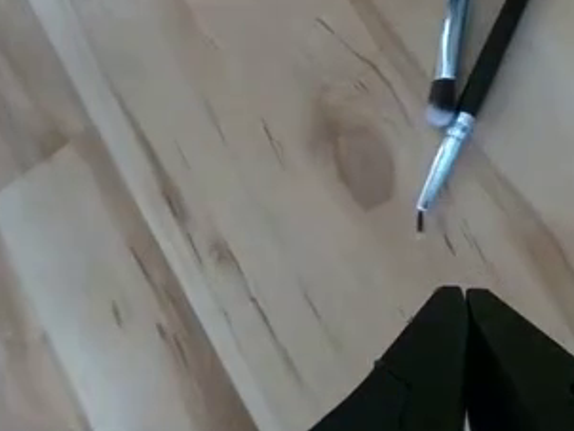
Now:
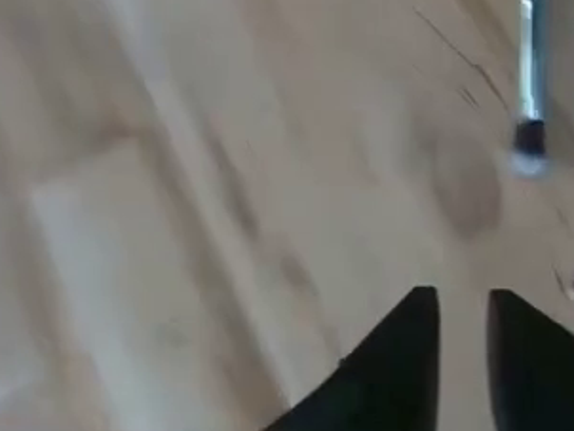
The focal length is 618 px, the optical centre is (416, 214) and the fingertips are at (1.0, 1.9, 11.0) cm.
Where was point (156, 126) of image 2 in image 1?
[91, 130]
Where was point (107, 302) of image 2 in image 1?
[61, 294]
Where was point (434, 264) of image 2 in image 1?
[343, 235]
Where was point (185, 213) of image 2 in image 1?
[124, 208]
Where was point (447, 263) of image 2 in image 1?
[354, 232]
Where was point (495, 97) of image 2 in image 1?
[385, 86]
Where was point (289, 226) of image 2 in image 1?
[215, 211]
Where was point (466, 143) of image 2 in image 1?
[362, 127]
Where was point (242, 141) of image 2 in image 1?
[170, 140]
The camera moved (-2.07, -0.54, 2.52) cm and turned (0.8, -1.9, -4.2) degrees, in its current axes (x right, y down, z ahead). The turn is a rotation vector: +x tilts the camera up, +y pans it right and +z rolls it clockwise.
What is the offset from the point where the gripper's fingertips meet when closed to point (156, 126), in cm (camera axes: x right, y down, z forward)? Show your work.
Match in image 1: (91, 130)
Lens distortion: small
With the camera's turn undone = (91, 130) rotated by (-0.8, 1.9, 4.2) degrees = (124, 118)
Shift in x = 124 - 156 = -32 px
Pixels from centre = 124 - 416 = -292 px
Depth = (focal length × move right - pixels from centre × move ahead) / shift = (618 × (-2.07) - (-292) × 2.52) / (-32) = (-1279.26 - (-735.84)) / (-32) = -543.42 / (-32) = 17.0 cm
Right of the camera = (x - centre x) × depth / focal length = (156 - 416) × 17.0 / 618 = -7.2 cm
Down from the camera = (y - centre y) × depth / focal length = (126 - 214) × 17.0 / 618 = -2.4 cm
Offset = (right, down, depth) - fingertips = (-7.2, -2.4, 17.0) - (1.0, 1.9, 11.0) = (-8.2, -4.3, 6.0) cm
Would closing now pinch that exact spot? no
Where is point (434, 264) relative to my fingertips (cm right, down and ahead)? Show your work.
Match in image 1: (343, 235)
Lens distortion: small
With the camera's turn undone = (343, 235) rotated by (-0.8, 1.9, 4.2) degrees = (362, 239)
Shift in x = 362 - 434 = -72 px
Pixels from centre = 362 - 416 = -54 px
Depth = (focal length × move right - pixels from centre × move ahead) / shift = (618 × (-2.07) - (-54) × 2.52) / (-72) = (-1279.26 - (-136.08)) / (-72) = -1143.18 / (-72) = 15.9 cm
Right of the camera = (x - centre x) × depth / focal length = (434 - 416) × 15.9 / 618 = 0.5 cm
Down from the camera = (y - centre y) × depth / focal length = (264 - 214) × 15.9 / 618 = 1.3 cm
Offset = (right, down, depth) - fingertips = (0.5, 1.3, 15.9) - (1.0, 1.9, 11.0) = (-0.5, -0.6, 4.9) cm
Would closing now pinch that exact spot? no
